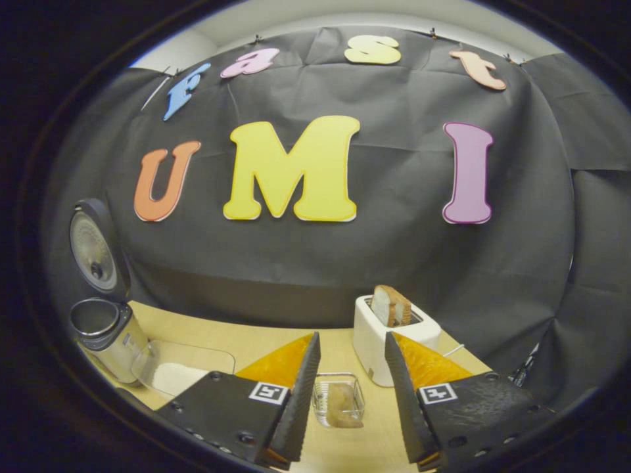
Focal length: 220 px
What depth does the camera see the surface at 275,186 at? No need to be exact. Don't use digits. Fifty-two centimetres
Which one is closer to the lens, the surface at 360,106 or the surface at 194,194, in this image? The surface at 360,106
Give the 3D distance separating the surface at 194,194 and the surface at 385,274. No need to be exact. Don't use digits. Sixty centimetres
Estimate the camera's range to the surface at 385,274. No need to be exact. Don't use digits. Fifty centimetres
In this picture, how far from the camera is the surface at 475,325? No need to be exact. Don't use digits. Forty-nine centimetres
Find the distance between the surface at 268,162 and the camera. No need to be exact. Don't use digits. Fifty-two centimetres
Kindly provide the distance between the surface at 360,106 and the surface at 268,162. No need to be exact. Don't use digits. Thirty centimetres
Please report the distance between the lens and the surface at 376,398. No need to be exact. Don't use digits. Twenty-nine centimetres
